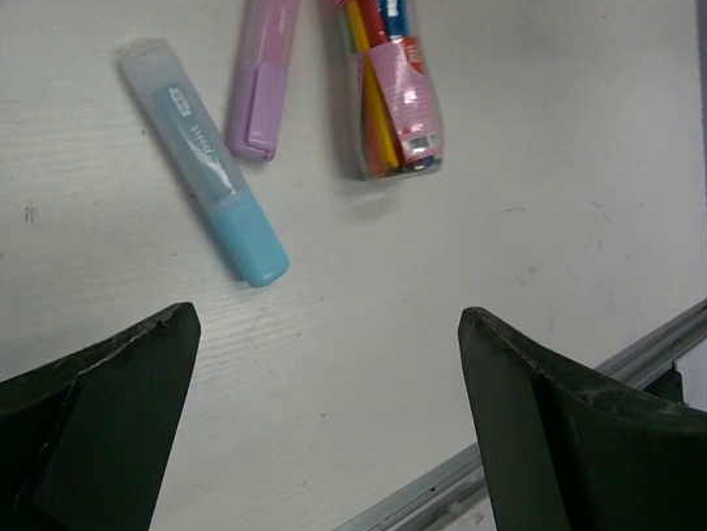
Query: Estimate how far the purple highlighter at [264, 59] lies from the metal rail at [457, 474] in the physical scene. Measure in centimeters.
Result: roughly 29.0 centimeters
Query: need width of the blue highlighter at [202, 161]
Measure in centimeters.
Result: roughly 2.3 centimeters
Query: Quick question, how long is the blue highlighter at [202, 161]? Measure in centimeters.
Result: roughly 12.1 centimeters
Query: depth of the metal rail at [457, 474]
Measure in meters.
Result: roughly 0.351 meters
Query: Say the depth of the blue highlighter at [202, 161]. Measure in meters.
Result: roughly 0.226 meters
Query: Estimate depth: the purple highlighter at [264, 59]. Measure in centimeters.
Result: roughly 24.1 centimeters
